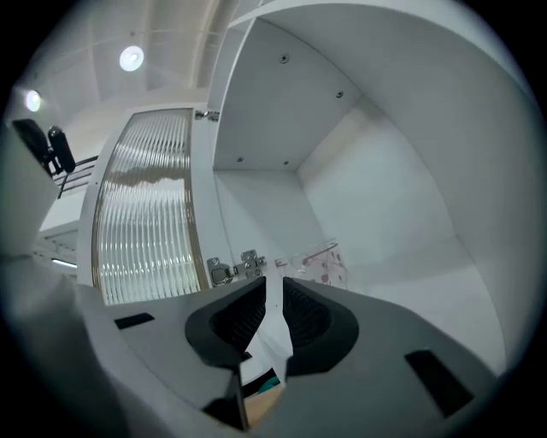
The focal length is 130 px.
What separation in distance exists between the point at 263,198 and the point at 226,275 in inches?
6.88

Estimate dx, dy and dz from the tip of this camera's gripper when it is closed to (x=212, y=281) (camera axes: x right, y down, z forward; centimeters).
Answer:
(-8.8, 4.7, 7.0)

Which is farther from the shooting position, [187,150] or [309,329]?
[187,150]

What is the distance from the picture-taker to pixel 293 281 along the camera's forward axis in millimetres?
99

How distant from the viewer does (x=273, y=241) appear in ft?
0.838

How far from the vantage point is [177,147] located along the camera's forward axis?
0.243 meters

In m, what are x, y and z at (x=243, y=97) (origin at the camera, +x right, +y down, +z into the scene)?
(-0.044, -0.170, 0.144)

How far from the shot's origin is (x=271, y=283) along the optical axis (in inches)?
8.52

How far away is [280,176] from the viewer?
34.1 cm

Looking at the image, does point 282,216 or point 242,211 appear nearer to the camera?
point 242,211

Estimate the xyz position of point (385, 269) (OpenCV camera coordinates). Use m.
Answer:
(0.220, 0.104, 0.198)

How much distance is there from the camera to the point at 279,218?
285 millimetres

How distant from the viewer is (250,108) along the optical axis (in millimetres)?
163

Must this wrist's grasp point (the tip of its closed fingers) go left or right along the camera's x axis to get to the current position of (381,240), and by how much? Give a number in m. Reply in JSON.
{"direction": "right", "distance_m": 0.213}

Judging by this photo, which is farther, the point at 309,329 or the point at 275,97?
the point at 275,97

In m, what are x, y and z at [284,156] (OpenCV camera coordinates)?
(0.025, -0.147, 0.302)

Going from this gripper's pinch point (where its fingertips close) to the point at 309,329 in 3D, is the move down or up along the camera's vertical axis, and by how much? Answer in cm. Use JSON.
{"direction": "down", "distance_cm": 2.3}

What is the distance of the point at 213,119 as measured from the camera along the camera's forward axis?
1.058 feet

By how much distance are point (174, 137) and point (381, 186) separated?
474 millimetres

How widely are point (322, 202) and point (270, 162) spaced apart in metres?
0.165

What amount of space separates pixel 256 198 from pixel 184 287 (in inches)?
8.47

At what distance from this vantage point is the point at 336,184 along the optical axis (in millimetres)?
275

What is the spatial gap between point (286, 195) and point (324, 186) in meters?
0.096

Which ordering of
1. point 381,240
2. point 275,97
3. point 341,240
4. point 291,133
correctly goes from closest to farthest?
point 275,97, point 381,240, point 291,133, point 341,240

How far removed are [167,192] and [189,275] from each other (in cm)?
15.8

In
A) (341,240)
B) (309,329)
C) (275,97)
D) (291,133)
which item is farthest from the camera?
(341,240)

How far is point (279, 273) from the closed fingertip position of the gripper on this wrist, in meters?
0.137
